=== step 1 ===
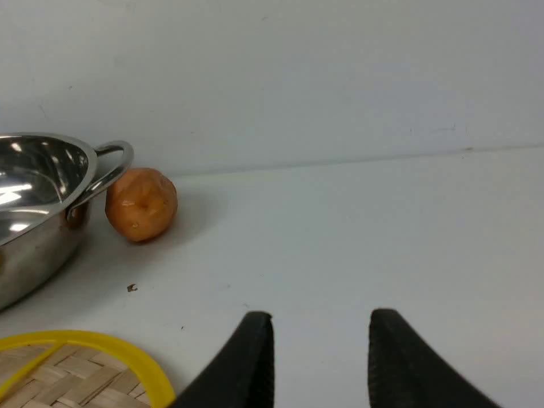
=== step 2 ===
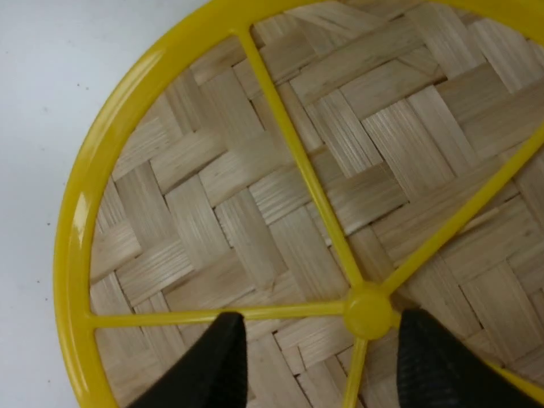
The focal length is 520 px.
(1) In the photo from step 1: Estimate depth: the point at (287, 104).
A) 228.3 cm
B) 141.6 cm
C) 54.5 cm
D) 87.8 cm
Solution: C
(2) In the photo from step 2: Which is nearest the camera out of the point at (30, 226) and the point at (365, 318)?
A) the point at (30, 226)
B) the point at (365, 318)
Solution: B
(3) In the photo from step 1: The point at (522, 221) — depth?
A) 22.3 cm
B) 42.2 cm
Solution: B
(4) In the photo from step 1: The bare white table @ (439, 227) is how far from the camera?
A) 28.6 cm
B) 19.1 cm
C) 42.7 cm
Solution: C
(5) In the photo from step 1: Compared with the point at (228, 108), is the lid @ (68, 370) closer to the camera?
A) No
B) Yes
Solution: B
